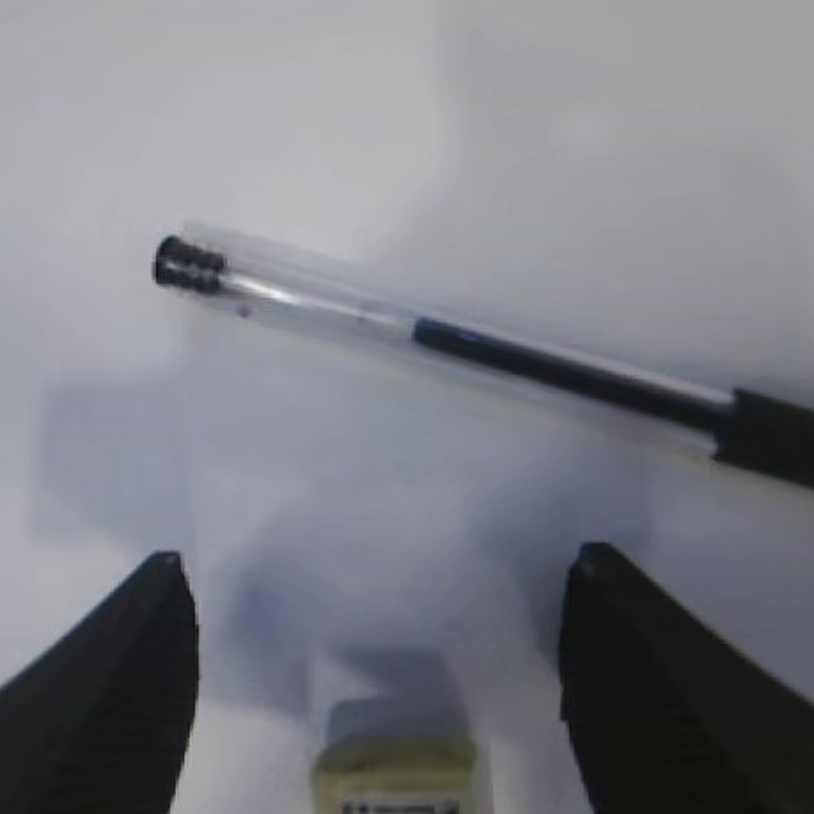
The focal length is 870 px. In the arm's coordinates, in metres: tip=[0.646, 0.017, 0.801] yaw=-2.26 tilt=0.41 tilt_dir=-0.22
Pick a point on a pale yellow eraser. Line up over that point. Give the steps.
Pale yellow eraser: pixel (396, 788)
Spot straight below the gripper: (381, 560)
Gap right in the picture ~ 0.004 m
Gap up in the picture ~ -0.027 m
Picture right, in the arm's axes = (cos(yaw), sin(yaw)) = (cos(-2.26), sin(-2.26)) = (-0.636, -0.772)
Picture up, in the arm's axes = (-sin(yaw), cos(yaw)) = (0.772, -0.636)
Move = gap right * picture right + gap up * picture up = 0.004 * (-0.636, -0.772) + (-0.027) * (0.772, -0.636) = (-0.023, 0.014) m
Target = tip + move = (0.646, 0.017) + (-0.023, 0.014) = (0.623, 0.031) m
Distance to move = sqrt((-0.023)**2 + 0.014**2) = 0.027 m
Already lined up (within 0.02 m)? 0.027 >= 0.02, so no
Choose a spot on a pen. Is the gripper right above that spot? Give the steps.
Pen: pixel (520, 364)
Spot straight below the gripper: (381, 560)
Gap right in the picture ~ 0.020 m
Gap up in the picture ~ 0.029 m
Picture right, in the arm's axes = (cos(yaw), sin(yaw)) = (cos(-2.26), sin(-2.26)) = (-0.636, -0.772)
Picture up, in the arm's axes = (-sin(yaw), cos(yaw)) = (0.772, -0.636)
Move = gap right * picture right + gap up * picture up = 0.020 * (-0.636, -0.772) + 0.029 * (0.772, -0.636) = (0.010, -0.034) m
Target = tip + move = (0.646, 0.017) + (0.010, -0.034) = (0.656, -0.017) m
Distance to move = sqrt(0.010**2 + (-0.034)**2) = 0.035 m
Lined up (within 0.02 m)? 0.035 >= 0.02, so no
